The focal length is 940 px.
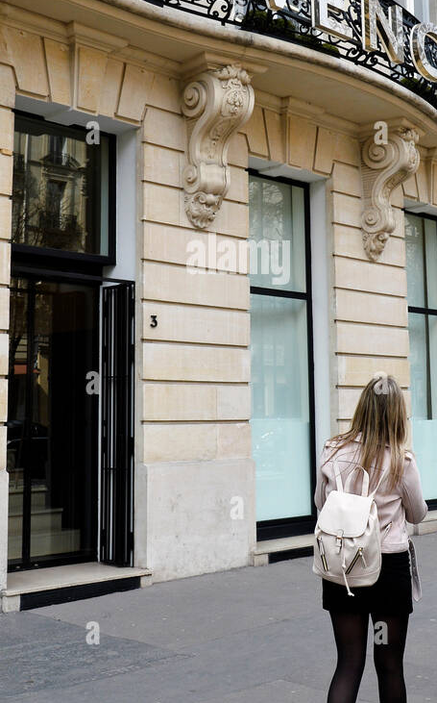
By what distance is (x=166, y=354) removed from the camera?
9355mm

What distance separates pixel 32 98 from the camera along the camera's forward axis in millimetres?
8557

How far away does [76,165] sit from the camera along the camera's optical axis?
9.38 m

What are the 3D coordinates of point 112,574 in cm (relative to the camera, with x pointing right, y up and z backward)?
(-95, -201, -865)

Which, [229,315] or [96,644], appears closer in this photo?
[96,644]

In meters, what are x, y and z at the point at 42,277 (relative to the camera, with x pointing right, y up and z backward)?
(-1.65, 0.70, -8.89)

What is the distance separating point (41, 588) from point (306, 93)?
20.0 feet

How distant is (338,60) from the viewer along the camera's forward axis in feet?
33.1

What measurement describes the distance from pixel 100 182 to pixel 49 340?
5.66 ft

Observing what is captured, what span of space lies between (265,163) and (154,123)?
175 centimetres

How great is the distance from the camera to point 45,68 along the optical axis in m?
8.61

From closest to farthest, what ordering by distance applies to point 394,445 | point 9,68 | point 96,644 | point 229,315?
point 394,445
point 96,644
point 9,68
point 229,315

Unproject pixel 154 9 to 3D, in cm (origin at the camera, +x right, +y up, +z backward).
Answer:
(-60, 319, -865)

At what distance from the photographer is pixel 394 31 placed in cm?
1117

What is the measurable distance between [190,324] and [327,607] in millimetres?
5613

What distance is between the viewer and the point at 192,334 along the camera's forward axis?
9.62 meters

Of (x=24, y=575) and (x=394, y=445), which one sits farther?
(x=24, y=575)

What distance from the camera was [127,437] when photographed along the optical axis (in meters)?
9.14

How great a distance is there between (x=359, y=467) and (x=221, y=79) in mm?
6157

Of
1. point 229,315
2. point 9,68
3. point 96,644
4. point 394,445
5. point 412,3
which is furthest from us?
point 412,3

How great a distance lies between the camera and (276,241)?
11302 millimetres

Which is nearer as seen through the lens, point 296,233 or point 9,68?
point 9,68

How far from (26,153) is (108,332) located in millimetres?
1884
